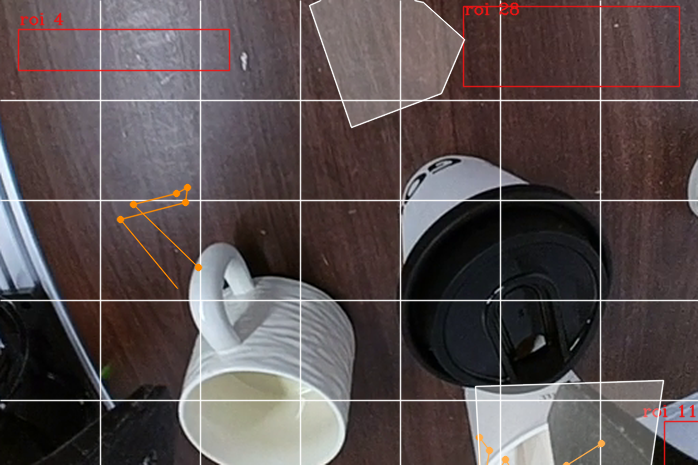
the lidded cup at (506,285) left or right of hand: right
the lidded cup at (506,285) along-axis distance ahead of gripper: 0.06m
